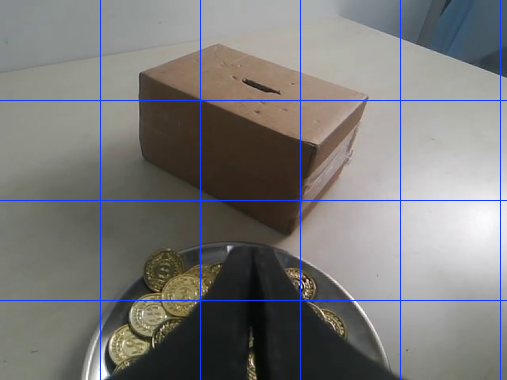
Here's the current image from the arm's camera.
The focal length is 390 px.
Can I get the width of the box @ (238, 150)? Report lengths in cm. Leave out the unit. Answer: 22.9
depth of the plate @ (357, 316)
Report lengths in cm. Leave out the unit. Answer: 30.2
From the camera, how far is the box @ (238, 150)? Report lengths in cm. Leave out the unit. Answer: 35.6
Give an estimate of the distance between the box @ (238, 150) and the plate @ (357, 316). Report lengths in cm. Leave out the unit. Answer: 16.9
